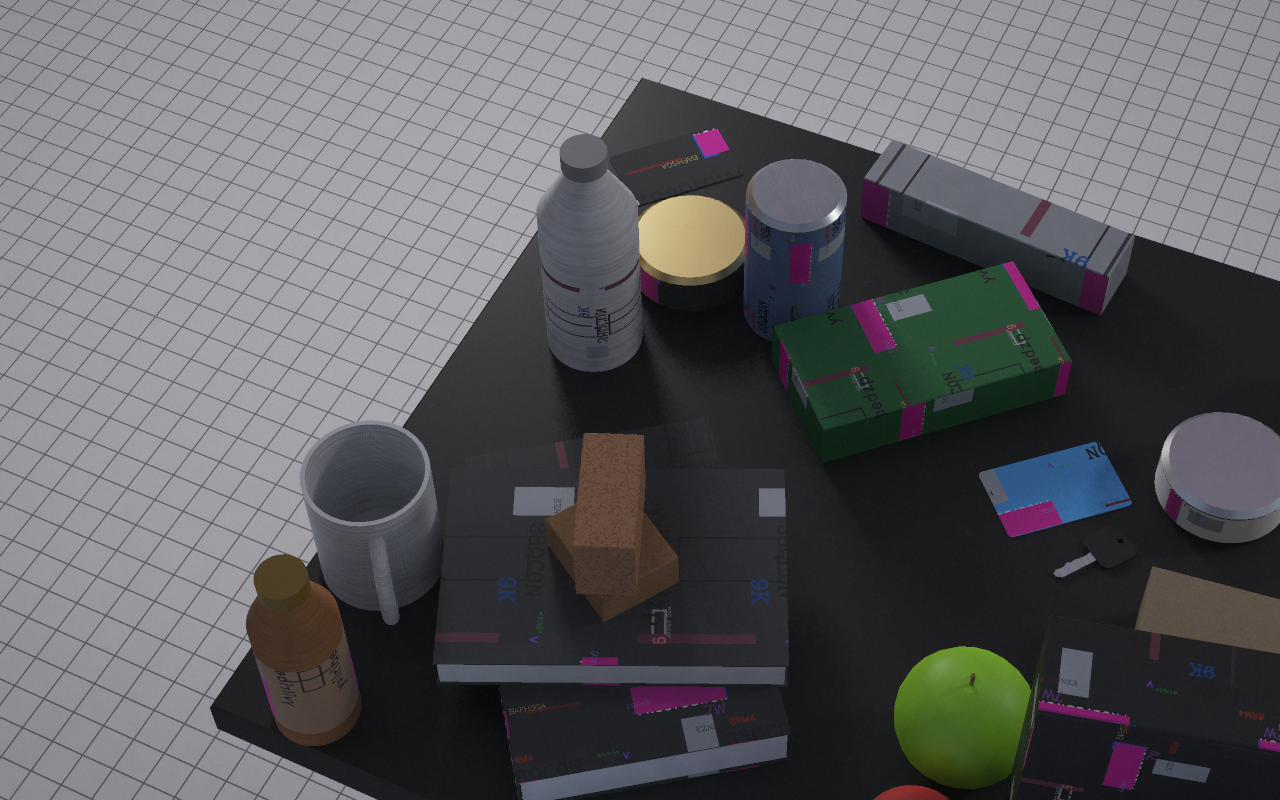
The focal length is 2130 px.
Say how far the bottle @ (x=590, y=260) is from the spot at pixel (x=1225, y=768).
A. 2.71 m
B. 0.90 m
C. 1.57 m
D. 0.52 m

D.

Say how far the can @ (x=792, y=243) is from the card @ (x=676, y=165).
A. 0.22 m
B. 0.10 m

A.

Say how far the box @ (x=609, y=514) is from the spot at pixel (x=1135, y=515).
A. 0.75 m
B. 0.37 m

B.

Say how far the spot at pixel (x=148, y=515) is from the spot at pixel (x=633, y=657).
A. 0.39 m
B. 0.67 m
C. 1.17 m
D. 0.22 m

C.

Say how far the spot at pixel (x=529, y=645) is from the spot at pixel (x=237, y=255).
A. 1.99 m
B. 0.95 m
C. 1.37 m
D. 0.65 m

C.

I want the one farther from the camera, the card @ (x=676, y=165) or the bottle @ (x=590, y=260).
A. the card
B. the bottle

A.

